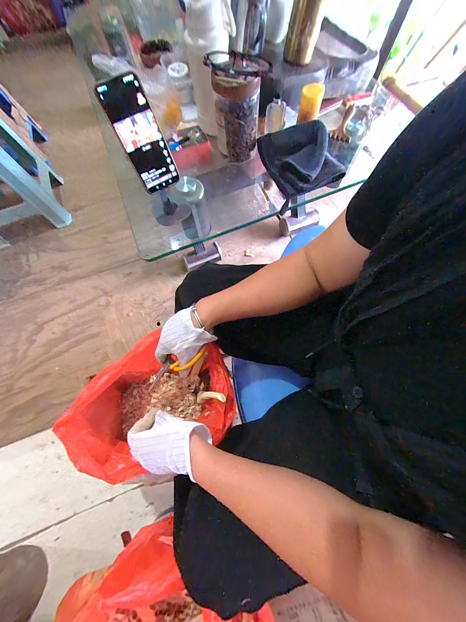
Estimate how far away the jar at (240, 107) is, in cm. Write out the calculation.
Edges: (249, 55), (230, 162)
Physical size ≈ 24.3 cm
Size in the image = sqrt((249 - 230)^2 + (162 - 55)^2) = 109 px
Focal length ≈ 220 px
Depth = focal length * physical size / size in the image = 220 * 24.3 / 109 = 49.0 cm
